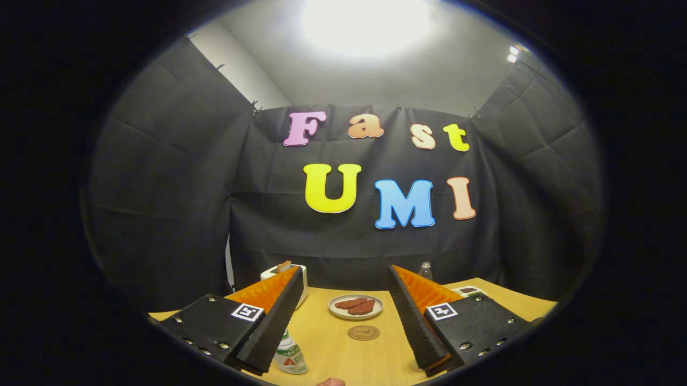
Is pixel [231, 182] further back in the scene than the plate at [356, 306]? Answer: Yes
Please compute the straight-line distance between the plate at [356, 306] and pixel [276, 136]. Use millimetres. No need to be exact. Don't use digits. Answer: One thousand one hundred forty-six millimetres
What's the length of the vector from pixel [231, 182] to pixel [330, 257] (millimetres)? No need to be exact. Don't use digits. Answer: Seven hundred sixty-nine millimetres
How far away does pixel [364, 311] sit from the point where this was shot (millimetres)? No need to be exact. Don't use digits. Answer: Four hundred eighty-six millimetres
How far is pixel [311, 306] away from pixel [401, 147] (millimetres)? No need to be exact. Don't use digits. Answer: One thousand sixty millimetres
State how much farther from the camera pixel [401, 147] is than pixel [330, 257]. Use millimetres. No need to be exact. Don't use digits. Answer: One hundred eighty millimetres
